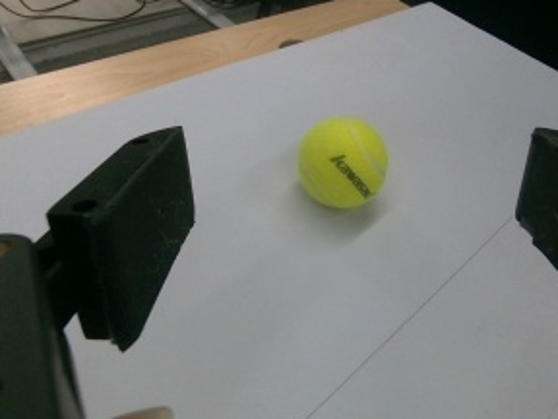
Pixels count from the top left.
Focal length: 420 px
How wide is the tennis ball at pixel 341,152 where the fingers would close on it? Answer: around 2.4 inches
